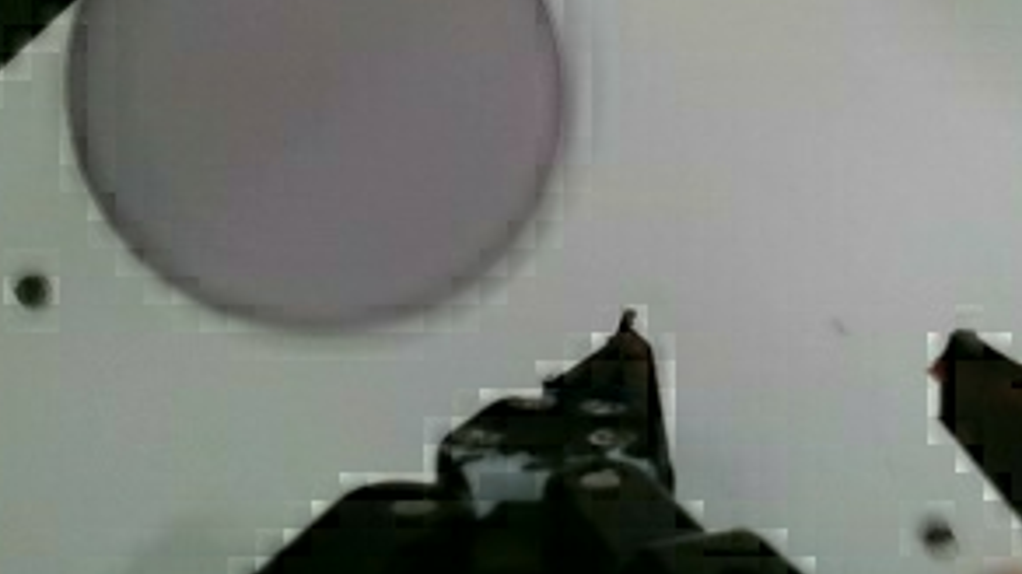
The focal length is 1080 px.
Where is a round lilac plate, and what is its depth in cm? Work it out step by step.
Pixel: (313, 78)
Endpoints: (68, 84), (565, 84)
Size in pixels = 565 - 68 = 497 px
Real size ~ 23.0 cm
Distance = focal length * real size / size in pixels = 1080 * 23.0 / 497 = 50.0 cm
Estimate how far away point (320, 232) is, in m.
0.50
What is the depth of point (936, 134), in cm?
54.5
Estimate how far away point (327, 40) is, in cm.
50.1
